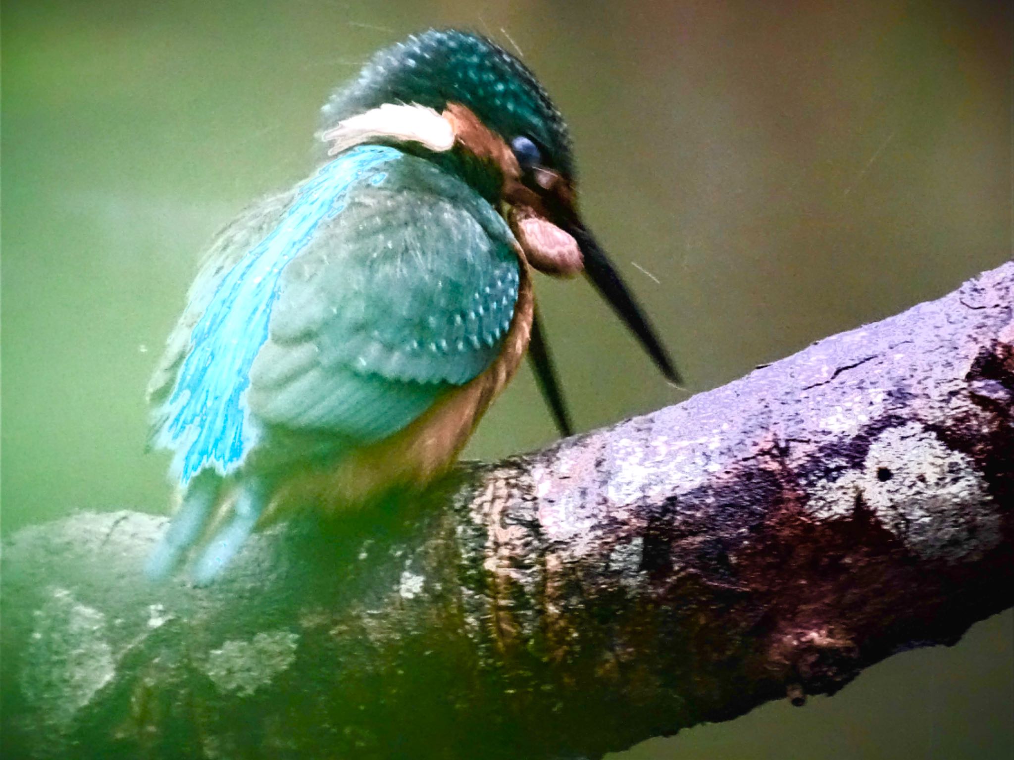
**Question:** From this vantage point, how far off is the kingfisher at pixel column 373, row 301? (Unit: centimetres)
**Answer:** 21 cm

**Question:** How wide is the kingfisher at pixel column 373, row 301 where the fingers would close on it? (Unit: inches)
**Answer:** 3 in

